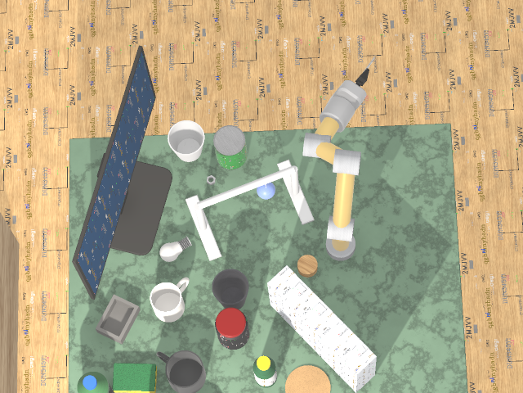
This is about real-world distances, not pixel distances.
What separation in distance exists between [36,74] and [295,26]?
2.548 feet

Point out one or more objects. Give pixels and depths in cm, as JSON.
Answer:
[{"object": "cup", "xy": [186, 140], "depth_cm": 429.6}, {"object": "mug", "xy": [184, 371], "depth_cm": 412.5}]

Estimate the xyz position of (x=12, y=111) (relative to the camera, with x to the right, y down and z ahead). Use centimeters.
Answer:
(-72.8, -24.8, 529.5)

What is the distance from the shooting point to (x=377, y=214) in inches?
166.32

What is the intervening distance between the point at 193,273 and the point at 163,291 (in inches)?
3.40

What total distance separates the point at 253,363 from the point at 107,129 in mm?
1434

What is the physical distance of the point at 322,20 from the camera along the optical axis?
5344mm

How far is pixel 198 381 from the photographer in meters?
4.044

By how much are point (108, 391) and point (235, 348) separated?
1.032 feet

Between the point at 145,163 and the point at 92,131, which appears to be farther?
the point at 92,131

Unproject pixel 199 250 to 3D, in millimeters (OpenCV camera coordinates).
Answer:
(-144, 125, 4216)

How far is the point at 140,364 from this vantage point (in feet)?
13.479

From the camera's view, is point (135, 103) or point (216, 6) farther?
point (216, 6)

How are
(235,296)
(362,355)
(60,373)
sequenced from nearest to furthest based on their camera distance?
(362,355)
(235,296)
(60,373)

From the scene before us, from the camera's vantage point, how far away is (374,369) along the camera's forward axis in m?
4.045

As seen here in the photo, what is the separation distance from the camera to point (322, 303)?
3.963 m

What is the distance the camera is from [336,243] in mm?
4115

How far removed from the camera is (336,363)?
4027mm
